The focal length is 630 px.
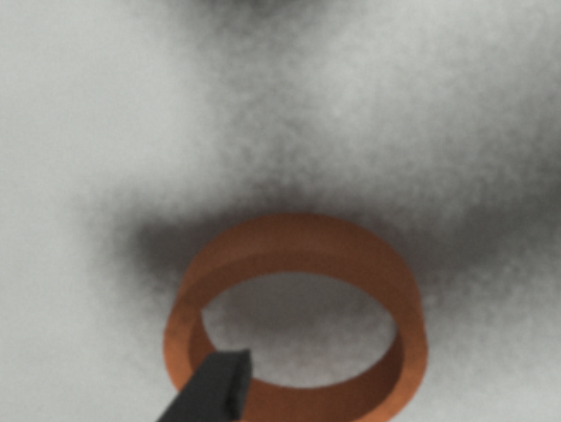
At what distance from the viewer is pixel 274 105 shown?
0.204 m

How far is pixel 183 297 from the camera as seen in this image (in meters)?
0.215

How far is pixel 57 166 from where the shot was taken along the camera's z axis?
222 millimetres

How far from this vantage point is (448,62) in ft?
0.626

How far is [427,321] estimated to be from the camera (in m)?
0.241

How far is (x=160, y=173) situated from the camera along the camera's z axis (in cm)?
22.0

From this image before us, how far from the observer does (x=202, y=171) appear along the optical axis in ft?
0.716

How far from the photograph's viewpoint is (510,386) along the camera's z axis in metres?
0.255
